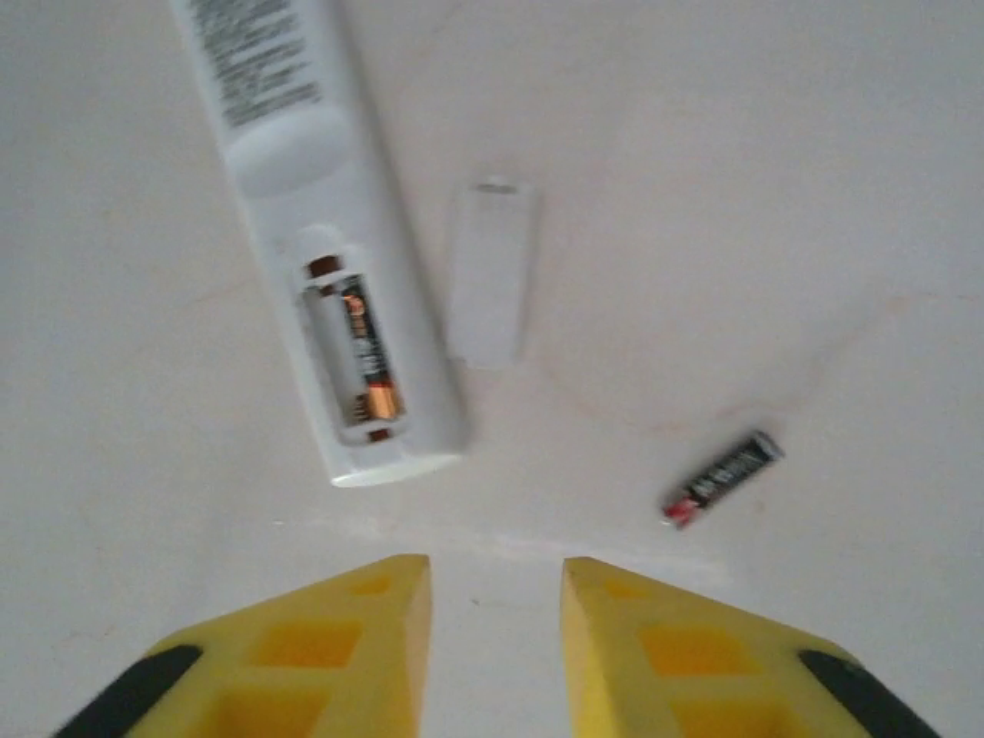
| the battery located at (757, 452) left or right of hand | Right. |
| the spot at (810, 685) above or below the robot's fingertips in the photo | Below. |
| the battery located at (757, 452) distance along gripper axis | 9.1 centimeters. |
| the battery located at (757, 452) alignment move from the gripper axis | Right 8.3 centimeters, down 3.8 centimeters. |
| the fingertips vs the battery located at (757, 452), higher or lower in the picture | Lower. |
